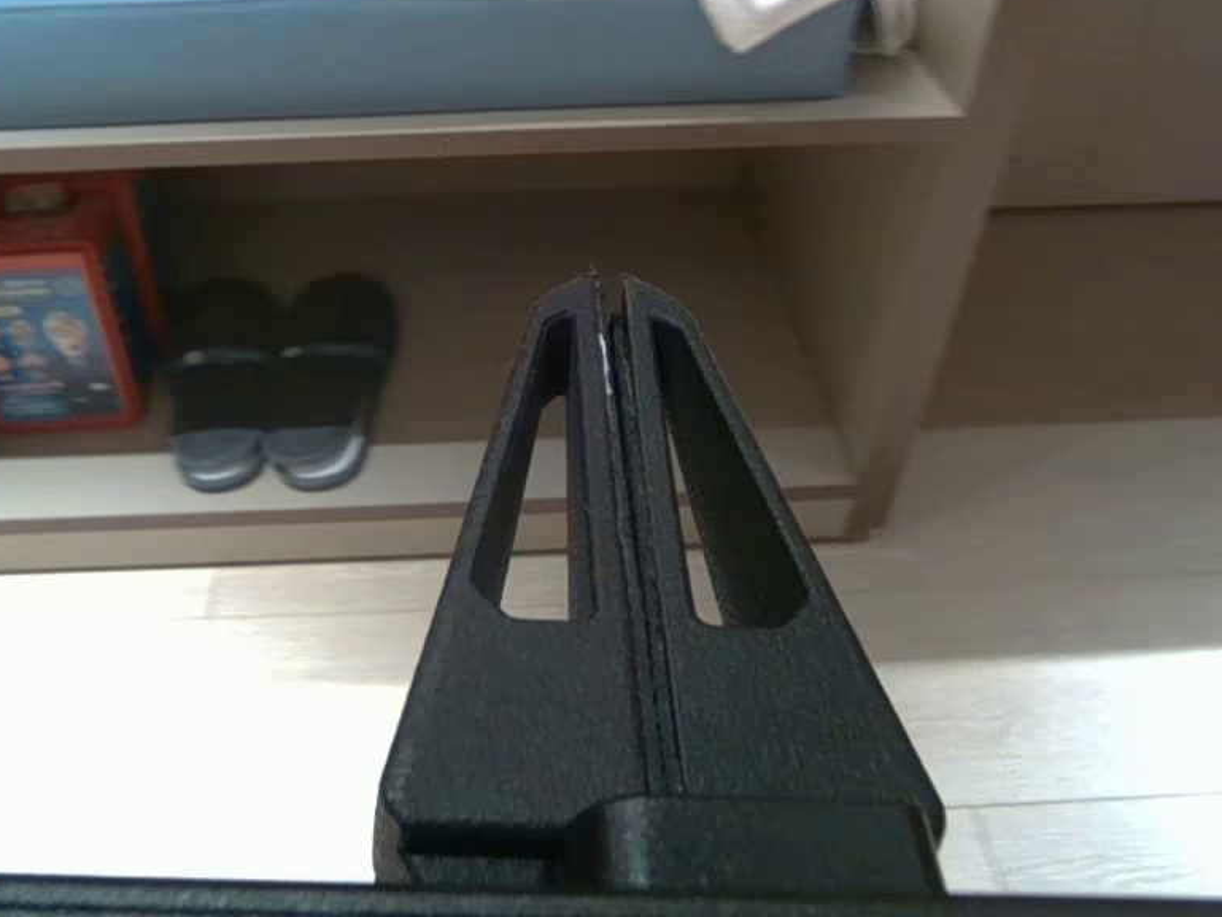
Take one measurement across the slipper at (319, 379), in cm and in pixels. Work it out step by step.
Physical size ≈ 9.5 cm
Endpoints: (280, 370), (379, 394)
Apparent size = √((379 - 280)² + (394 - 370)²) = 102 px
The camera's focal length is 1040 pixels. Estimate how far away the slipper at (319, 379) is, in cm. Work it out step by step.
Depth = focal length · physical size / apparent size = 1040 · 9.5 / 102 = 96.9 cm
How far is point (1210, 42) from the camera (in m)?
1.202
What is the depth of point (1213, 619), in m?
0.876
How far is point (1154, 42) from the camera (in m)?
1.203
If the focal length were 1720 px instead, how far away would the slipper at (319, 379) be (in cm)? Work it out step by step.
Depth = focal length · physical size / apparent size = 1720 · 9.5 / 102 = 160.2 cm
